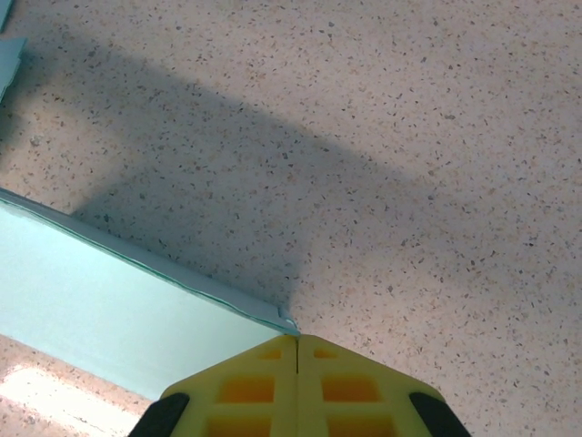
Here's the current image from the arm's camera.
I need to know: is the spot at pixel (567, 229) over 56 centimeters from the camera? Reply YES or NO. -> NO
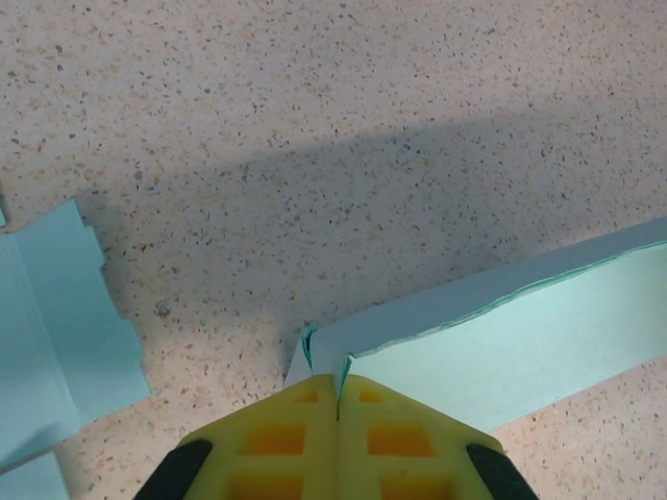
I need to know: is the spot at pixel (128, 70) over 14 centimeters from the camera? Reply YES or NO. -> YES
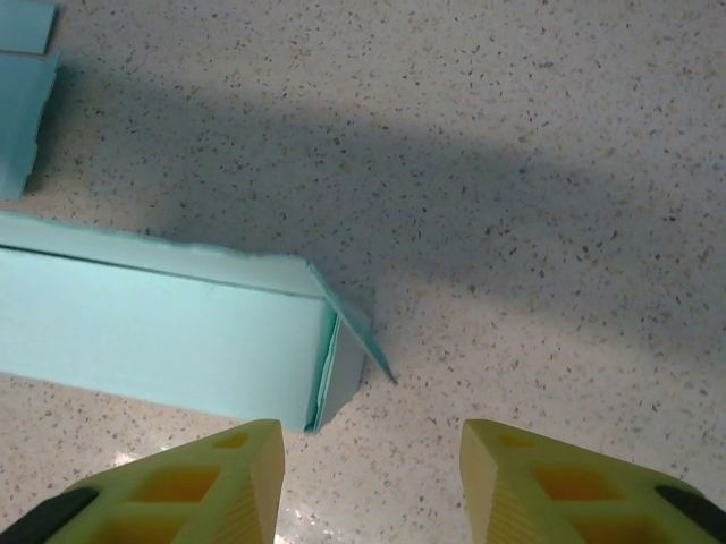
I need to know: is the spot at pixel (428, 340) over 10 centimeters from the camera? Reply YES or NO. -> YES
